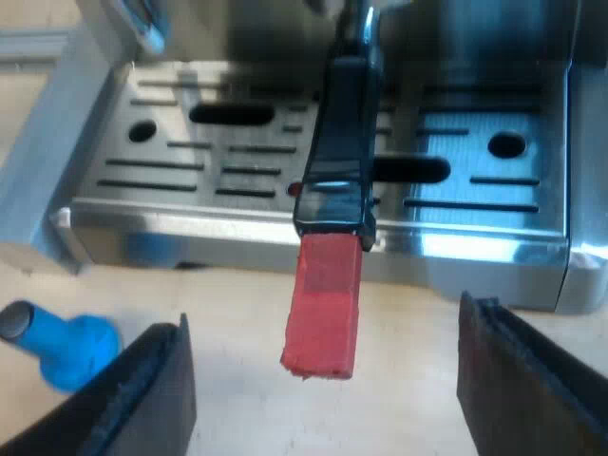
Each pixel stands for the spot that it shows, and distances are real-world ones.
The point at (66, 275) lies at a distance from the point at (321, 340) of about 28 cm.
The depth of the point at (66, 275) is 40 cm.
Comparing the point at (338, 80) and the point at (271, 229), the more distant object is the point at (271, 229).
The point at (500, 332) lies at roughly 10 cm from the camera.
